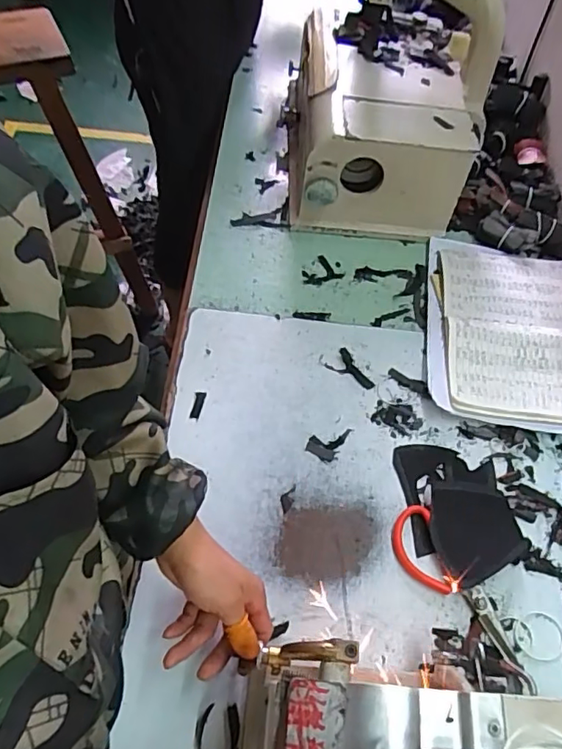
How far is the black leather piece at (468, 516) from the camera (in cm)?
59.7
